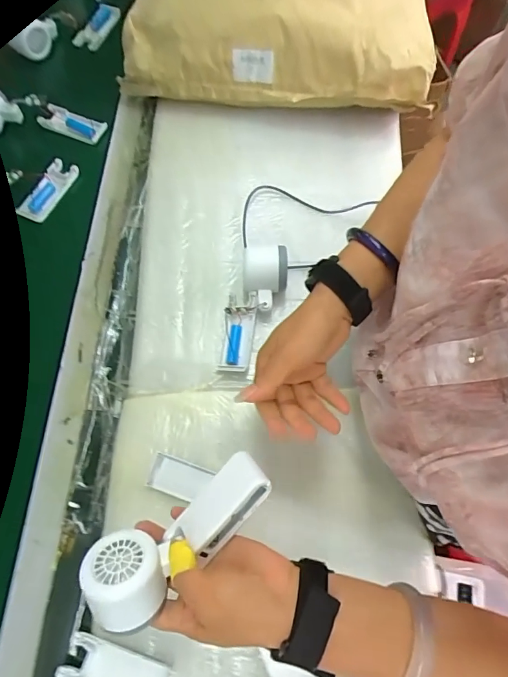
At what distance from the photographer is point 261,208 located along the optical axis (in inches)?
23.99

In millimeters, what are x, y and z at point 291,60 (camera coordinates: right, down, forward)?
(52, -379, 577)

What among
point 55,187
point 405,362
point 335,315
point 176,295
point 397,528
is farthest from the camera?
point 55,187

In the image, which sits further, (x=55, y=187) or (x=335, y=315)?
(x=55, y=187)

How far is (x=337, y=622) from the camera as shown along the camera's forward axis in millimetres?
284

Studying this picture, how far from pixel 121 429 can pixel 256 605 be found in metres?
0.274

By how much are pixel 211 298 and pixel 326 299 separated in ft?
0.741

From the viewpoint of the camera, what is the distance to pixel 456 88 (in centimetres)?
34.8

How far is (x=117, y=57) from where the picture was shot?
0.734m

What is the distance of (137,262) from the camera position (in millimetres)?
582

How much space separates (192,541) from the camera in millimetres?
333

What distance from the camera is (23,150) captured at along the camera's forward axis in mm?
675

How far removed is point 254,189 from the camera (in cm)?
60.6

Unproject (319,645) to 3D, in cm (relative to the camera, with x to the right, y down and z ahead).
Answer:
(4.4, 20.4, 28.1)

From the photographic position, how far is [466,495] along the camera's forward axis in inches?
9.85

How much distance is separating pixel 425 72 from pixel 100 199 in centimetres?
49.5

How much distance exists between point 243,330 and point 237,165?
0.272 meters

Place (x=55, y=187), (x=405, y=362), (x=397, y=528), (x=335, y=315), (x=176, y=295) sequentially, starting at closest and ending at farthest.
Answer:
(x=405, y=362)
(x=335, y=315)
(x=397, y=528)
(x=176, y=295)
(x=55, y=187)

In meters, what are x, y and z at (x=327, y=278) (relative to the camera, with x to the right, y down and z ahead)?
(0.065, -0.053, 0.373)

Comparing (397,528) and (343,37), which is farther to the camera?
(343,37)

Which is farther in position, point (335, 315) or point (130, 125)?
point (130, 125)

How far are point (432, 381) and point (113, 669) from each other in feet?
1.347

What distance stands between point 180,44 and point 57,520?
0.636m
